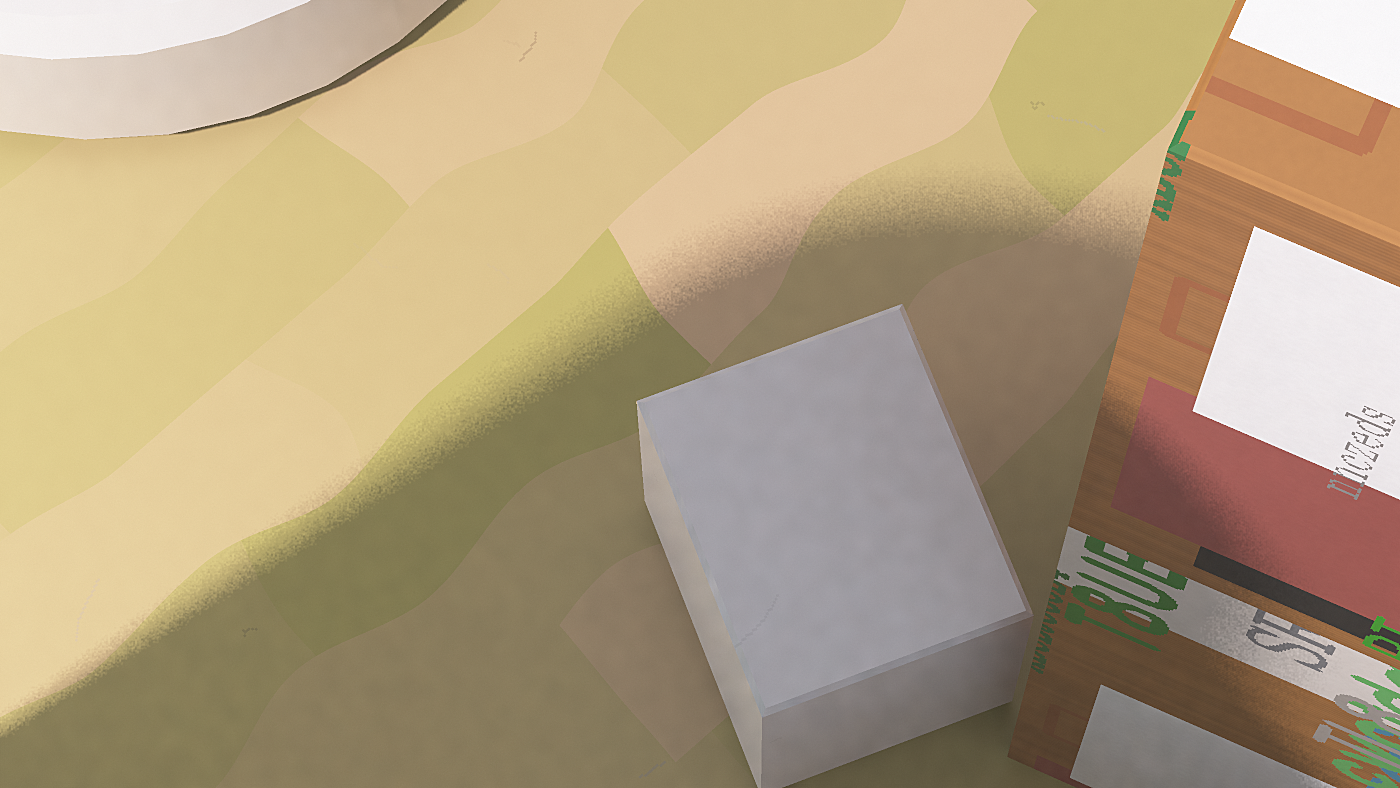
(1) The block located at (833,548) and the spot at pixel (1015,326): distance? Answer in centimeters.
Solution: 6.5 cm
(2) Out of the spot at pixel (988,675) and the spot at pixel (1292,590), which one is the farther away?
Solution: the spot at pixel (988,675)
(3) Looking at this photo, is the spot at pixel (1282,483) farther from the camera than the block located at (833,548)? Return a boolean.
Solution: false
(4) Give me the range from the camera to the spot at pixel (971,185). Answer in centimeters.
Solution: 54.1 cm
(5) What's the depth of the spot at pixel (1015,326) in this frame? Answer in centimeters.
Solution: 53.4 cm
(6) How far is it from the spot at pixel (1103,416) over to the spot at pixel (1292,590)? Answer in centimeters.
Solution: 3.5 cm
(7) From where the camera stands, is the spot at pixel (876,402) or the spot at pixel (1103,416) closer?
Solution: the spot at pixel (1103,416)
